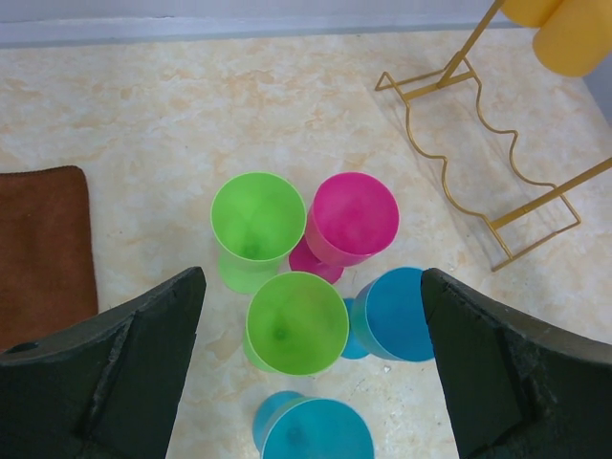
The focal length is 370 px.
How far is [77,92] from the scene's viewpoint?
50.6 cm

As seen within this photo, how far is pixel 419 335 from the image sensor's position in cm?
33.5

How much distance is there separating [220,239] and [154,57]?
0.374 meters

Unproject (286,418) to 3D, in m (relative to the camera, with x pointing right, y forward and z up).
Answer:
(-0.019, 0.286, -0.145)

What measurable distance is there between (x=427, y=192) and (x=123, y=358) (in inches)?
21.06

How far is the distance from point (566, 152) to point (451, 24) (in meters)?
0.325

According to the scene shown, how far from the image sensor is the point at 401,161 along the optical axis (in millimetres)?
576

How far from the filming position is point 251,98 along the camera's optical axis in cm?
56.0

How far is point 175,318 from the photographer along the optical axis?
11.9cm

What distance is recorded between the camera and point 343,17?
65.1 cm

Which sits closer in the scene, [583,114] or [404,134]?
[404,134]

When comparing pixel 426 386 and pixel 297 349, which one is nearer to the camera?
pixel 297 349

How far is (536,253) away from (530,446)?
578 millimetres

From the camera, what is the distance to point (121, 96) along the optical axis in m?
0.517

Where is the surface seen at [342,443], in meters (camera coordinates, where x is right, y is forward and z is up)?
(0.026, 0.298, -0.171)

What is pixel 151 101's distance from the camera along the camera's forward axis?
1.718 feet

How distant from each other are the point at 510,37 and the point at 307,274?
0.722m

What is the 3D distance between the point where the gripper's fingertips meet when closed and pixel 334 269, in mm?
343

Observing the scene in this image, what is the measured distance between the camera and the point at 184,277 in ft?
0.434

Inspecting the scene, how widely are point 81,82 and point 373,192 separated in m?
0.438

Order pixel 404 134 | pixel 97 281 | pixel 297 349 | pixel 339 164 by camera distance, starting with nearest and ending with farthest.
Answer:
pixel 297 349 → pixel 97 281 → pixel 339 164 → pixel 404 134

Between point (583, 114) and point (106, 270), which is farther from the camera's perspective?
point (583, 114)

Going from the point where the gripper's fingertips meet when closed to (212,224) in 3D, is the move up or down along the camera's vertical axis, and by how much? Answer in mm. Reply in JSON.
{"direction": "up", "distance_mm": 24}

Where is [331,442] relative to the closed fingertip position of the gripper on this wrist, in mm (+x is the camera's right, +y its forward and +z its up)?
(16, 154, -155)

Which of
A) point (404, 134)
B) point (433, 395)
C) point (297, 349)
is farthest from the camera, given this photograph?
point (404, 134)

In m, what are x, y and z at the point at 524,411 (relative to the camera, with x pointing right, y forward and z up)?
(0.044, 0.077, -0.038)

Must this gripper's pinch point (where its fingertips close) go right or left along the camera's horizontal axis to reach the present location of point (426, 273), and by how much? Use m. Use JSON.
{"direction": "right", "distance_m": 0.044}
